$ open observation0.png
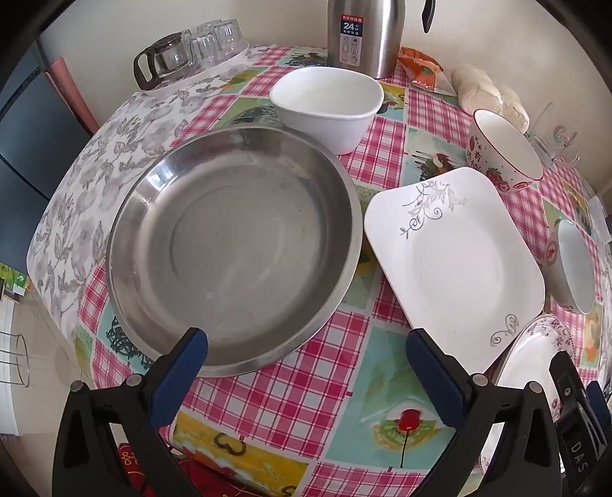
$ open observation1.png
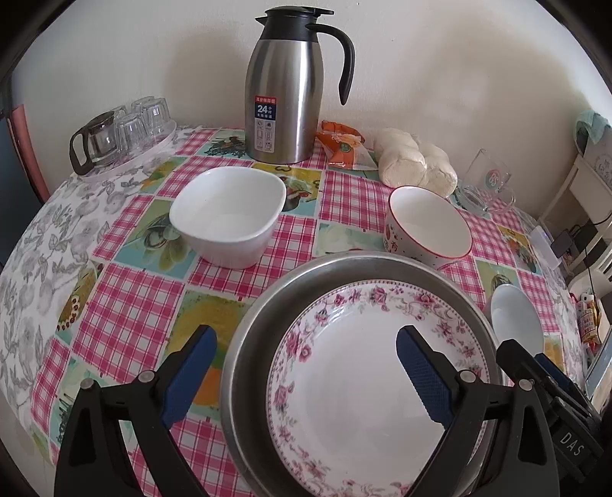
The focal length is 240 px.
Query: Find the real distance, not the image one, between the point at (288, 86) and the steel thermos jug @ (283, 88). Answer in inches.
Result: The distance is about 0.3 inches.
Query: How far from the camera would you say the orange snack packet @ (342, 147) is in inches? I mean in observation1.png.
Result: 13.6 inches.
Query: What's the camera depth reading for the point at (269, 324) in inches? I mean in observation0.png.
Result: Approximately 6.8 inches.
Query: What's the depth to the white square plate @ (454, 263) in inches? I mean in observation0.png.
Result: Its depth is about 7.1 inches.
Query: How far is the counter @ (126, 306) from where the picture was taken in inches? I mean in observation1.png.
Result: Its depth is about 7.7 inches.
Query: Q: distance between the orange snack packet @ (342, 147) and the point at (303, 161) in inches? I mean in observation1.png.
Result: ~2.9 inches
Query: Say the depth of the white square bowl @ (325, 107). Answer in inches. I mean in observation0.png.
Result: Roughly 9.9 inches.
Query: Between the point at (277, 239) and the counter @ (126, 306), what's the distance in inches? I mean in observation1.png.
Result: 7.5 inches or so.
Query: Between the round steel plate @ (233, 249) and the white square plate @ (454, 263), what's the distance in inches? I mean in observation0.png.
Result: Looks like 7.8 inches.
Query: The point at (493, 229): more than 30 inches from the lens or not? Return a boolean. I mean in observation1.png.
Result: False
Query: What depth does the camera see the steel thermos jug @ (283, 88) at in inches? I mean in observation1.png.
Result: Maybe 10.5 inches.
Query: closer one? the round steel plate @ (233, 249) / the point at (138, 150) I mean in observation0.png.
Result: The round steel plate @ (233, 249).
